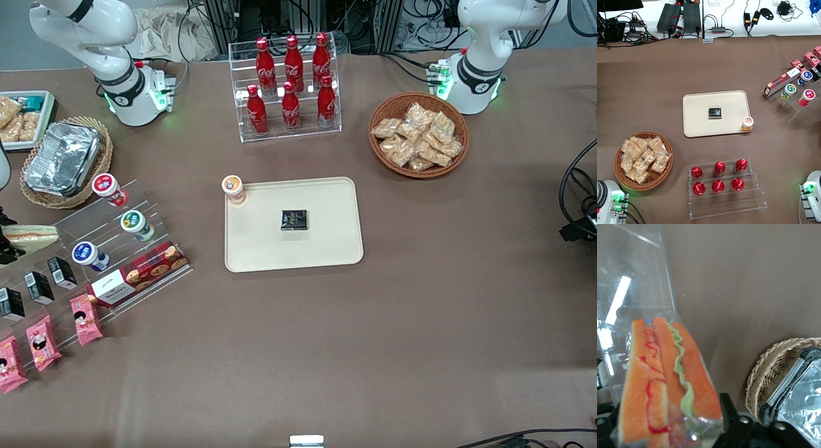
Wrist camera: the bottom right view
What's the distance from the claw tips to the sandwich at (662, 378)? 6.0 cm
